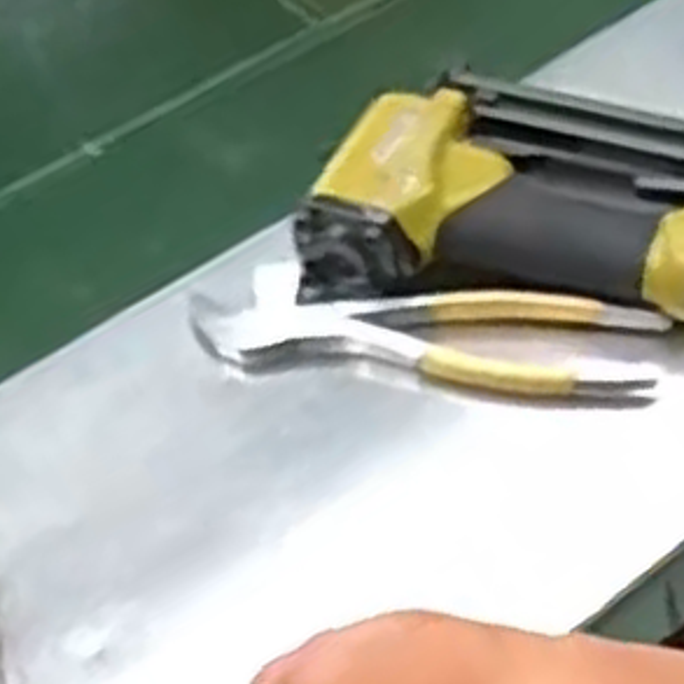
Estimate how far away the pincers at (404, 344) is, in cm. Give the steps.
Endpoints: (190, 323), (653, 374)
Physical span: about 19.0 cm
Span in pixels = sqrt((653 - 190)^2 + (374 - 323)^2) = 466 px
Focal length: about 1530 px
Distance from the camera = focal length * physical span / span in pixels = 1530 * 19.0 / 466 = 62.4 cm
